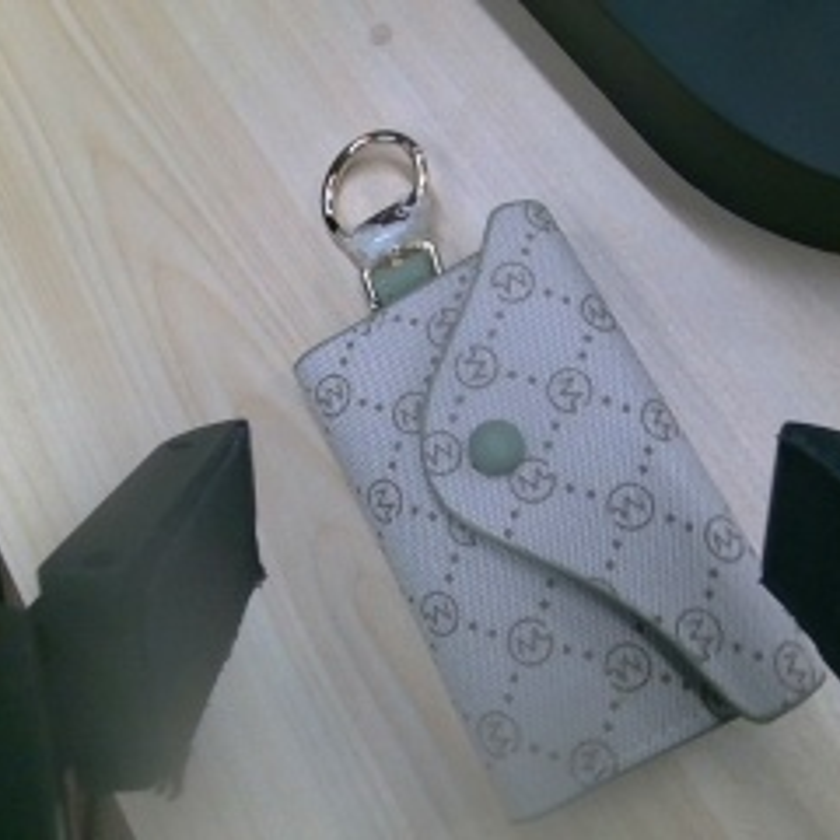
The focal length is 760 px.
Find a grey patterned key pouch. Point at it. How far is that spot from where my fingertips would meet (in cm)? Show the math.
Where the fingertips would meet: pixel (503, 463), depth ≈ 11.2 cm
Grey patterned key pouch: pixel (607, 628), depth ≈ 13.9 cm
Forward = object depth − fingertip depth = 13.9 − 11.2 = 2.7 cm
Right of the fingertips ≈ 2.1 cm
Down from the fingertips ≈ 3.2 cm
Distance = √(forward² + right² + down²) = √(2.7² + 2.1² + 3.2²) = 4.7 cm
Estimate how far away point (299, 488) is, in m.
0.18
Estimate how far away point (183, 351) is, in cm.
18.7
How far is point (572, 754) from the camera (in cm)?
13.8
